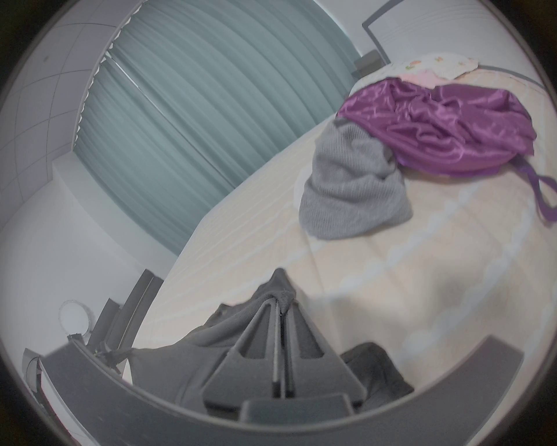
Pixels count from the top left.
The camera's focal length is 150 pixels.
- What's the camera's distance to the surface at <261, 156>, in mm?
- 1339mm from the camera.
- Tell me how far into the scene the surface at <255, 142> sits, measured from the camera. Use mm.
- Somewhere near 1261mm.
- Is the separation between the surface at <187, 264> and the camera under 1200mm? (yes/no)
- yes
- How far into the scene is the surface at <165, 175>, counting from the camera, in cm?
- Roughly 144.9cm from the viewpoint.
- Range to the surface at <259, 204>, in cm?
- I'd estimate 45.4cm.
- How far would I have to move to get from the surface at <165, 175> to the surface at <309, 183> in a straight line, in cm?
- Estimated: 188.0cm.
